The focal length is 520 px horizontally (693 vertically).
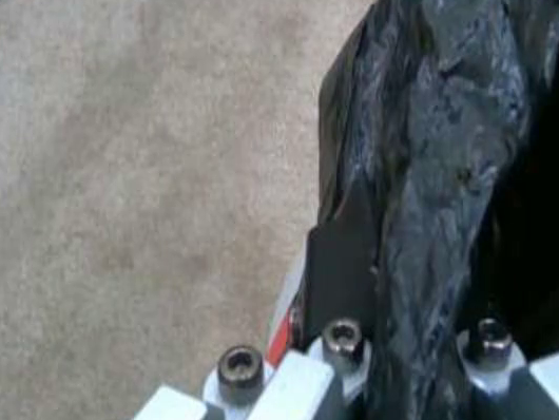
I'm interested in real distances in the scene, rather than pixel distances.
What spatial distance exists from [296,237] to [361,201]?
379 millimetres

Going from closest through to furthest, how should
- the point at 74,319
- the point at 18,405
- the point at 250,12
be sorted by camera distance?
the point at 18,405 < the point at 74,319 < the point at 250,12

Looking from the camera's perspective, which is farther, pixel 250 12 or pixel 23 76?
pixel 250 12

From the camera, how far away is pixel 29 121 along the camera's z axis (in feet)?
1.665

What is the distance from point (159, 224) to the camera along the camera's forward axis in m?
0.475

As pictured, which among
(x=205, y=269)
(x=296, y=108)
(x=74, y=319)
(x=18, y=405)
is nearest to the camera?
(x=18, y=405)

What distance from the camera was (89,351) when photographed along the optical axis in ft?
1.336

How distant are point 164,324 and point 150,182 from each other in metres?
0.115

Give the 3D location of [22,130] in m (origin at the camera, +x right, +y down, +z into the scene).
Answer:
(-0.235, -0.055, 0.501)

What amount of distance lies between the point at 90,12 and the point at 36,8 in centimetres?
5.3

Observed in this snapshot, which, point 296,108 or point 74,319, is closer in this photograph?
point 74,319

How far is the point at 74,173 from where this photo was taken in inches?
19.18

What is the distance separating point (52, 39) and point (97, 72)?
0.193 ft

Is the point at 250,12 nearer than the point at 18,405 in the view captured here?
No

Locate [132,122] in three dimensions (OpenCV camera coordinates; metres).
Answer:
(-0.144, -0.065, 0.529)

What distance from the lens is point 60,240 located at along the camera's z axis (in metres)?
0.450

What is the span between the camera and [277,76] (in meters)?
0.599

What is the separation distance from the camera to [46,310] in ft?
1.372

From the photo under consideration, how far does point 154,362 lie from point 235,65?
0.285m

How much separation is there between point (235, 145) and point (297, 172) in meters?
0.067

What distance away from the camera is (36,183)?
0.475 meters

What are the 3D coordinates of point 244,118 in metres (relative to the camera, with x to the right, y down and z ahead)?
(-0.036, -0.073, 0.557)

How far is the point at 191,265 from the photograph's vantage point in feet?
1.509
